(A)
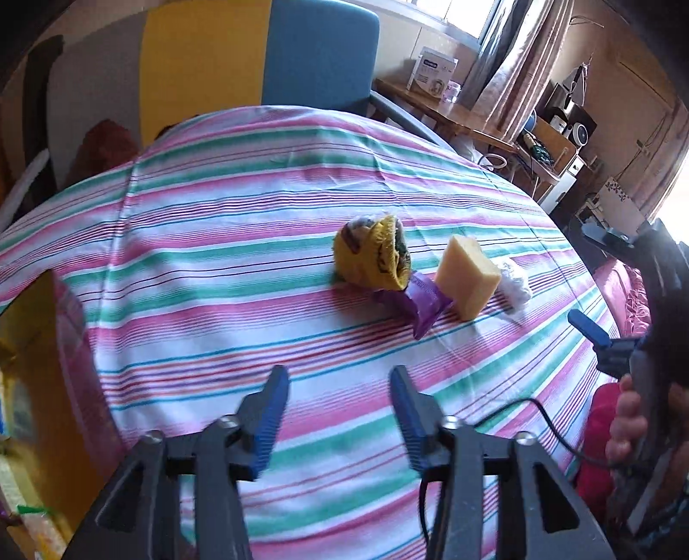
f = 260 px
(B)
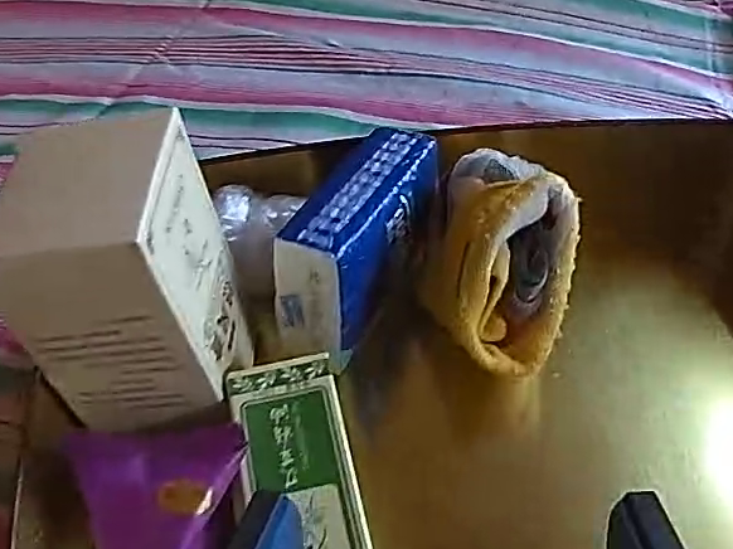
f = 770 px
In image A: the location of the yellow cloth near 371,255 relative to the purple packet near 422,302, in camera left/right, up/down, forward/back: 0.042 metres to the left, 0.037 metres up and 0.005 metres back
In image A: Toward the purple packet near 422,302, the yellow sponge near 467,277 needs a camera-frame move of 0.048 metres to the left, 0.022 metres down and 0.008 metres back.
